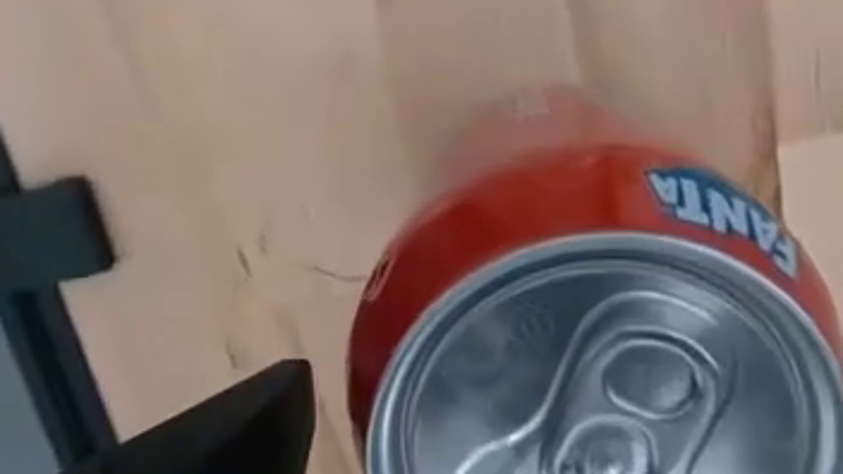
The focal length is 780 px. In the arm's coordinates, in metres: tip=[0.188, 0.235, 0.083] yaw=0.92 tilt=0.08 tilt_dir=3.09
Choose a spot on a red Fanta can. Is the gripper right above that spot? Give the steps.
Red Fanta can: pixel (607, 420)
Going straight down, the gripper lands at: (577, 385)
Gap right in the picture: about 0.002 m
Gap up in the picture: about 0.007 m (measured parallel to the ground, though from here the point appears below the landing spot)
Picture right, in the arm's axes = (cos(yaw), sin(yaw)) = (cos(0.92), sin(0.92)) = (0.606, 0.796)
Picture up, in the arm's axes = (-sin(yaw), cos(yaw)) = (-0.796, 0.606)
Move = gap right * picture right + gap up * picture up = 0.002 * (0.606, 0.796) + 0.007 * (-0.796, 0.606) = (-0.004, 0.006) m
Goal = tip + move = (0.188, 0.235) + (-0.004, 0.006) = (0.184, 0.241) m
Distance to move = sqrt((-0.004)^2 + 0.006^2) = 0.007 m
Lined up (within 0.02 m)? 0.007 < 0.02, so yes
